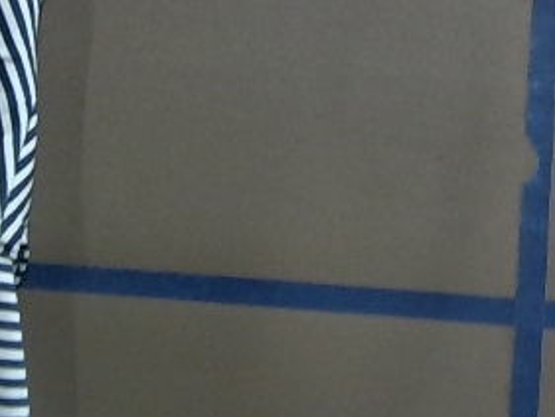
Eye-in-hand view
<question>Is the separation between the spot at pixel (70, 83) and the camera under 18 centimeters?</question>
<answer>no</answer>
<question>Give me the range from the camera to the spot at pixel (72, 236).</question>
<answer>I'd estimate 32.6 centimeters.</answer>
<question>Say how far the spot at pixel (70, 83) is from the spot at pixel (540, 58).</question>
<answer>Approximately 16.8 centimeters.</answer>
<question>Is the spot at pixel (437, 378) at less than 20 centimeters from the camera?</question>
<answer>no</answer>
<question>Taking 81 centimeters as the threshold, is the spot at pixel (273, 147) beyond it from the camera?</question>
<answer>no</answer>
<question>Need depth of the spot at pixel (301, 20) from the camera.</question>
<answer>32.4 centimeters.</answer>
